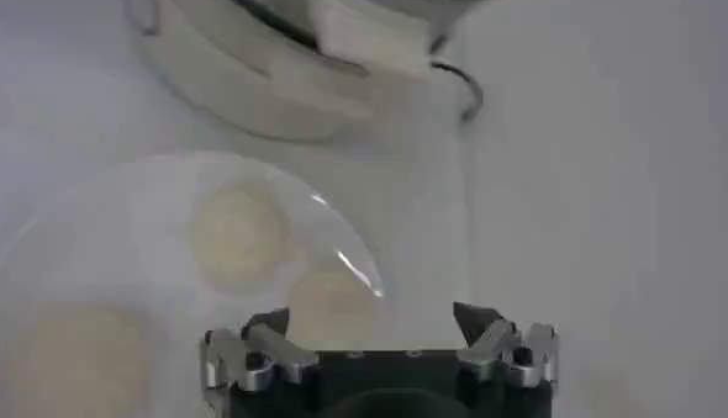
The plate at (106,218) or the spot at pixel (508,289), which one's closer?
the plate at (106,218)
How far is the spot at pixel (379,265) from where the picture was taken? No need to be exact. Don't use digits.
seventeen inches
Let me know the depth of the spot at pixel (532,196). No need to be exact. Don't use digits.
nineteen inches
For this image, determine the depth of the spot at pixel (685,49). No need to be exact. Don't use digits.
fourteen inches
What's the depth of the spot at pixel (256,243) in this frame? No need to be exact. Don't use digits.
fourteen inches
